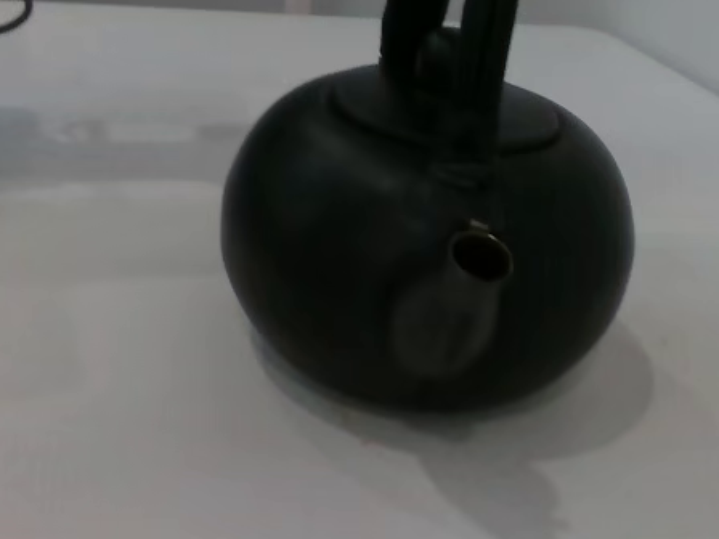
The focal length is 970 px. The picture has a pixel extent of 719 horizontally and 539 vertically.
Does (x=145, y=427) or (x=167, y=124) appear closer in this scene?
(x=145, y=427)

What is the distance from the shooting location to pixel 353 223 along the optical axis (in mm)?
268

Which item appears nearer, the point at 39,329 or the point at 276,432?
the point at 276,432

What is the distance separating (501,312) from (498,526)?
0.197ft

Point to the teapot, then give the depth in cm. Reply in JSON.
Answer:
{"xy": [337, 251], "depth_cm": 27.1}

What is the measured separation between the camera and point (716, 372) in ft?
1.148

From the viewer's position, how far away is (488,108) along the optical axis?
0.859ft

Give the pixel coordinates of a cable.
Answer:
(29, 5)

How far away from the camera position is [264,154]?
295 millimetres

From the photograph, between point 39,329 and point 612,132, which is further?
point 612,132

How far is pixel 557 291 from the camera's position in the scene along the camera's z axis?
0.278 meters

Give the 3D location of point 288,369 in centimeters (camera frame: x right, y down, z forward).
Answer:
(-2.4, 3.4, 32.6)

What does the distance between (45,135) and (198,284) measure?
159 mm

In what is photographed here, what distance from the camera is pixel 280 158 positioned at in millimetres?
288

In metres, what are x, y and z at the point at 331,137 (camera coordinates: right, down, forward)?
(-0.008, -0.038, 0.281)

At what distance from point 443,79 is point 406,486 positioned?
120 millimetres

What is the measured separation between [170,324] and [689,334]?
196 mm

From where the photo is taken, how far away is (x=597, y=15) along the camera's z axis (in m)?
0.782

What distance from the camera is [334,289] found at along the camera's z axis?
27.3 cm
